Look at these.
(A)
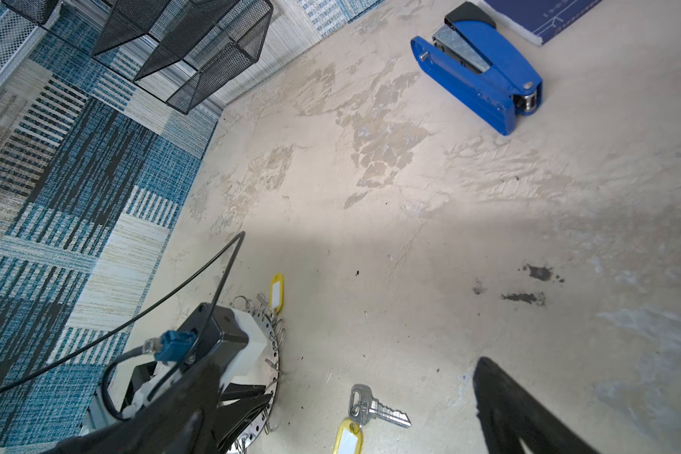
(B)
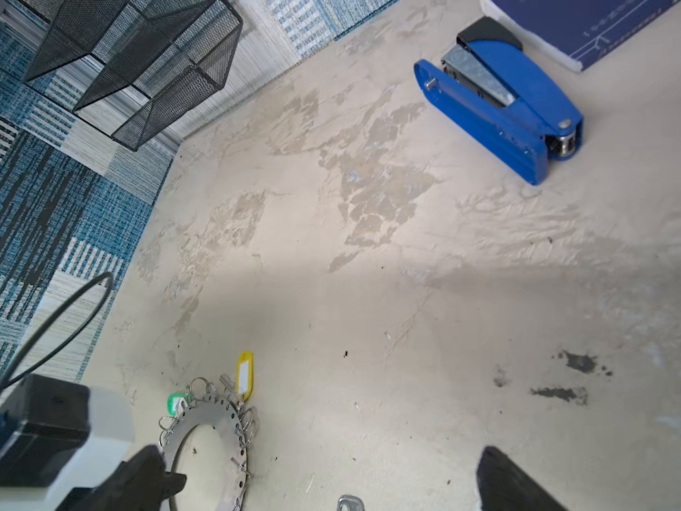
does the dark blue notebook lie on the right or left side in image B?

right

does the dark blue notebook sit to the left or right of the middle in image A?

right

